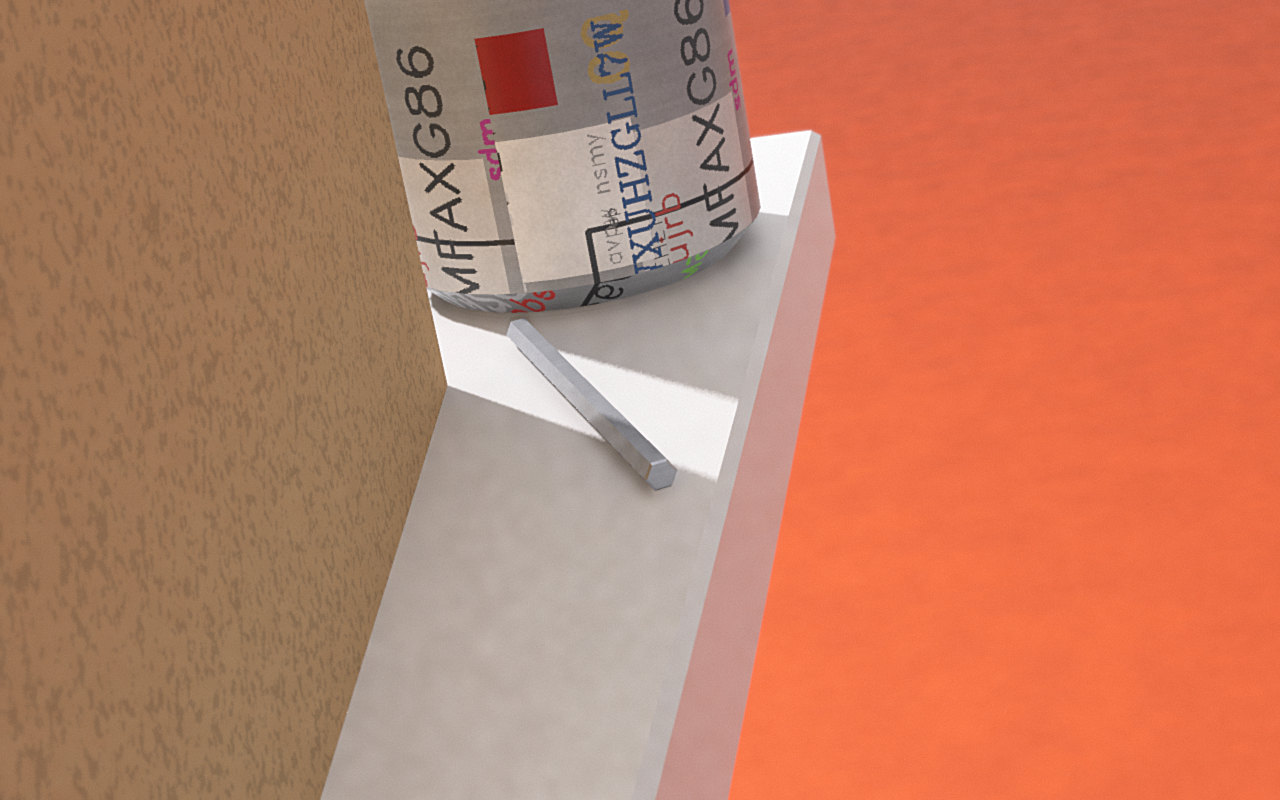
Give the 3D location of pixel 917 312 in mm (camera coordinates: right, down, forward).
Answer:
(301, -95, 2259)

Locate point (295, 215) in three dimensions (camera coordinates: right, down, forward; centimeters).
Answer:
(-4.6, -2.5, 27.8)

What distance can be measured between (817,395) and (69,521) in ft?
6.281

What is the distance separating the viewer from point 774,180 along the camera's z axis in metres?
0.469

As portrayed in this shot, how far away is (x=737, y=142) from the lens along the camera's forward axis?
1.352ft

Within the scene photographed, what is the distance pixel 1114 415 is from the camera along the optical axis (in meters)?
1.905

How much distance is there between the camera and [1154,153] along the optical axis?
8.768 feet

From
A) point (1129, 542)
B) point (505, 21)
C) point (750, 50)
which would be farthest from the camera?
point (750, 50)

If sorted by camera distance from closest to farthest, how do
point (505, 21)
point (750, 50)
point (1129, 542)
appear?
point (505, 21), point (1129, 542), point (750, 50)

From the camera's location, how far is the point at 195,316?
0.225 m

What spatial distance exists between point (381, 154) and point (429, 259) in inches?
2.57

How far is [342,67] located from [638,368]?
0.078 meters

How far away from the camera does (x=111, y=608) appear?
0.185 m

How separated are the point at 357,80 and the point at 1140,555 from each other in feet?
4.543

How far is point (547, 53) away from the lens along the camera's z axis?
0.382m

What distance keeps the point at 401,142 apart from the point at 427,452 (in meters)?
0.082

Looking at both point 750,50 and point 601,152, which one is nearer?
point 601,152

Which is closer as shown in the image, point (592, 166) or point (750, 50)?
point (592, 166)

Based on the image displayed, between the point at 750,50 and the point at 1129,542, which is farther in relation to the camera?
the point at 750,50

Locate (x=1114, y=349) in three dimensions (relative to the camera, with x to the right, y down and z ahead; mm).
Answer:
(468, -50, 2058)

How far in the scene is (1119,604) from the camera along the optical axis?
156.9 cm

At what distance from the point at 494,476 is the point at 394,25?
0.341 ft

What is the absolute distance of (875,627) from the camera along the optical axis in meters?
1.601
